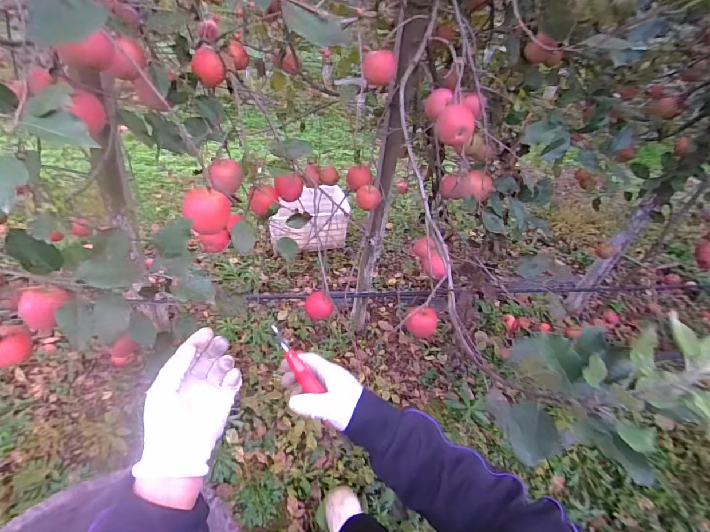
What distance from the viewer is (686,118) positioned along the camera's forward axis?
1337 millimetres

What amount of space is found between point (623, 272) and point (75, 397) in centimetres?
286.2

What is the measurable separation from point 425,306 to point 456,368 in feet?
3.50

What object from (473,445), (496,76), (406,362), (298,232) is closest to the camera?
(496,76)

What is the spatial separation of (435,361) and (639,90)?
5.475ft

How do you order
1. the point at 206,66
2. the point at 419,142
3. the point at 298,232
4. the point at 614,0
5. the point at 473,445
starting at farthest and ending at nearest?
the point at 298,232 > the point at 473,445 > the point at 419,142 > the point at 206,66 > the point at 614,0

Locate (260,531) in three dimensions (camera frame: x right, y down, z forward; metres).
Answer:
(-0.321, 0.906, 1.238)

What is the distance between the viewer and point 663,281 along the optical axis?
2.17m

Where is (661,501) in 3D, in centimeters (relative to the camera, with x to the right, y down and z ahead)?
(124.4, 95.6, 147.2)

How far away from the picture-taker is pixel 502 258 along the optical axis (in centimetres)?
246.5

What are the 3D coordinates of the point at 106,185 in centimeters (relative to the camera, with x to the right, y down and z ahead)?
(-85.5, -27.6, 124.6)

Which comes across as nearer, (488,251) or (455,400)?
(488,251)

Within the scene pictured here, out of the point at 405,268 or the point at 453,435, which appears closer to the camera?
the point at 453,435

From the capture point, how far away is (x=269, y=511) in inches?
49.53

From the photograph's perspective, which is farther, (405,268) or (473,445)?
(405,268)

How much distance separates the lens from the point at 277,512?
1.26 metres

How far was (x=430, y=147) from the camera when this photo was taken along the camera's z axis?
111.5 centimetres

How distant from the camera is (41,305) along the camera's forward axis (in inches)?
24.62

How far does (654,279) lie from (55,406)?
306.8 cm

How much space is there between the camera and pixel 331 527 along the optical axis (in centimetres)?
115.9

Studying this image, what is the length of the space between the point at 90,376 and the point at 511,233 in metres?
2.50

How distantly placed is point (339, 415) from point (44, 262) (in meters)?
0.50

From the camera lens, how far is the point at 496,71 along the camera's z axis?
1.01 metres
